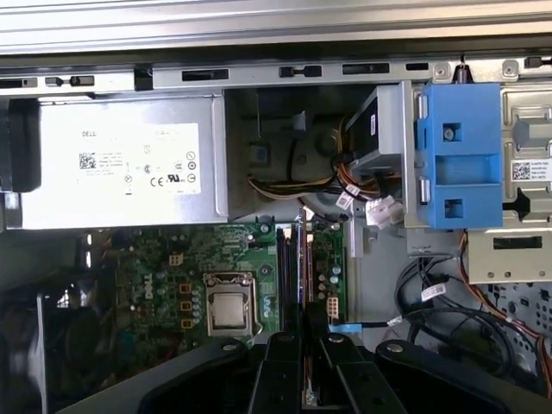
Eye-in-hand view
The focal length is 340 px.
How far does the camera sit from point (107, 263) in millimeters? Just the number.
317
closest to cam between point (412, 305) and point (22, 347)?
point (22, 347)
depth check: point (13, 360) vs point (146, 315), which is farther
point (146, 315)
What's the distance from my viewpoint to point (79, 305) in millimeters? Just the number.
256
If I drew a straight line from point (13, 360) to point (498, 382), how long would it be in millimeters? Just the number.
258
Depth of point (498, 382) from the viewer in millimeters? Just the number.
86
